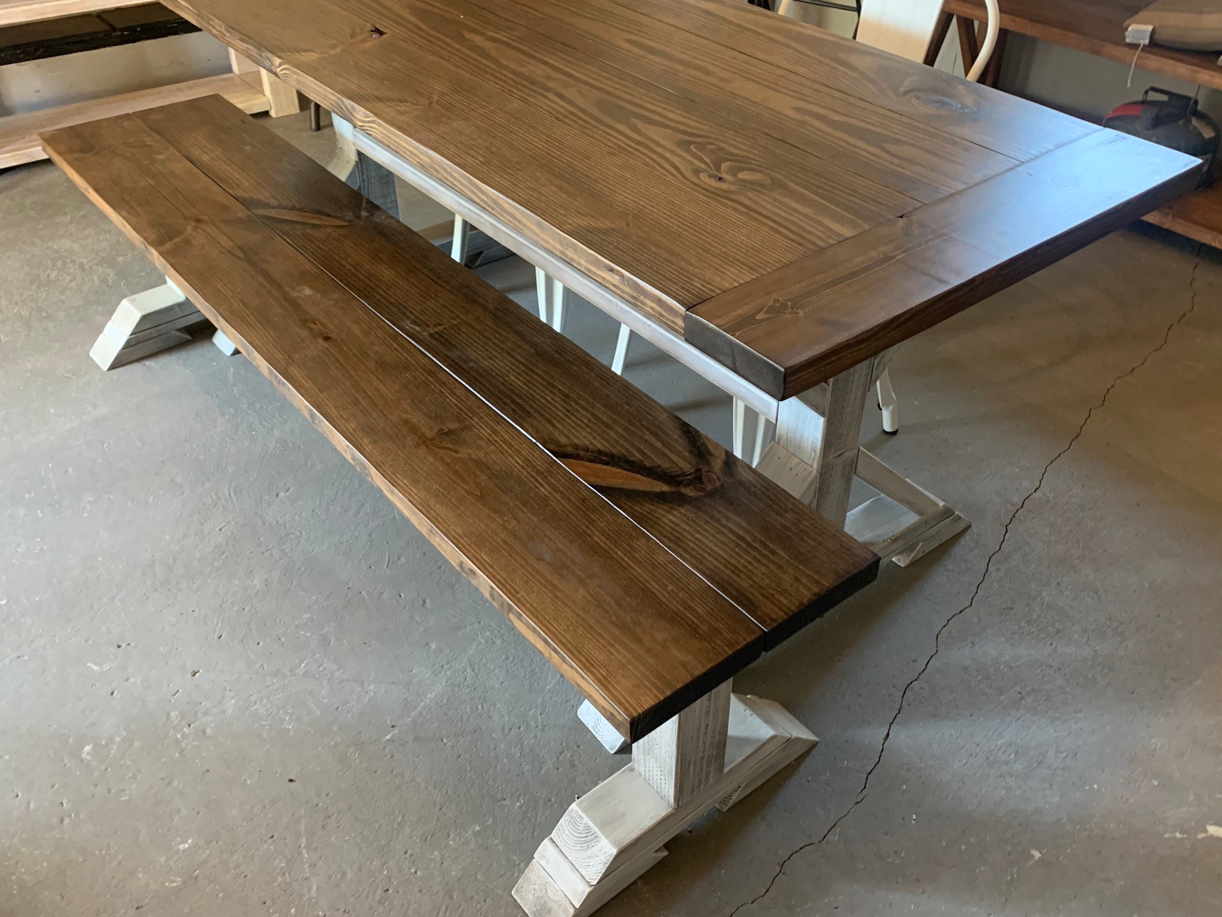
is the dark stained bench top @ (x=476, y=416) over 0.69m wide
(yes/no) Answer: No.
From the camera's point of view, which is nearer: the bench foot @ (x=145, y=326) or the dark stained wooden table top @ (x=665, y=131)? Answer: The dark stained wooden table top.
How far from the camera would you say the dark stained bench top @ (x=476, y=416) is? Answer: ~2.21m.
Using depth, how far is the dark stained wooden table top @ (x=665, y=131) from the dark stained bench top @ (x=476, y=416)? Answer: ~0.53m.
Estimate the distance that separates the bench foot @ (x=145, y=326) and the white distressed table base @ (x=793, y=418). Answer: ~1.64m.
